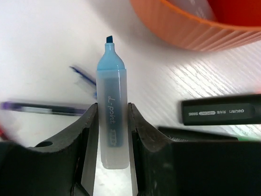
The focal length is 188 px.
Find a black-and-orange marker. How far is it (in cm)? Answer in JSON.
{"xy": [225, 109], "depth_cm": 16.7}
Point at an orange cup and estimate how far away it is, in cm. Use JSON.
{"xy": [196, 28], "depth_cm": 10.6}
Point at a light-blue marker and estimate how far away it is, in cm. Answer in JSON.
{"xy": [111, 106], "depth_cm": 14.0}
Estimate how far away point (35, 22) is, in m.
0.205
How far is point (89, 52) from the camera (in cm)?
19.8
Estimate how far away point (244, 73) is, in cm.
17.8
